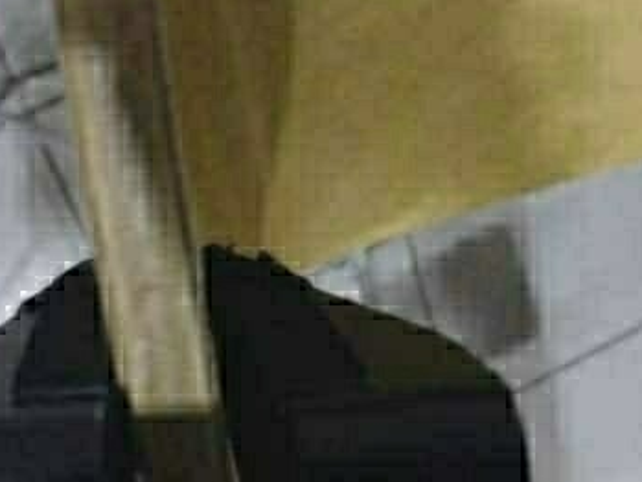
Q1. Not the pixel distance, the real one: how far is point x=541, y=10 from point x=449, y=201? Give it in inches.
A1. 6.8 in.

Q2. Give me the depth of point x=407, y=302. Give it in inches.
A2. 47.5 in.

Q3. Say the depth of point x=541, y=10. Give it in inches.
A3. 38.3 in.

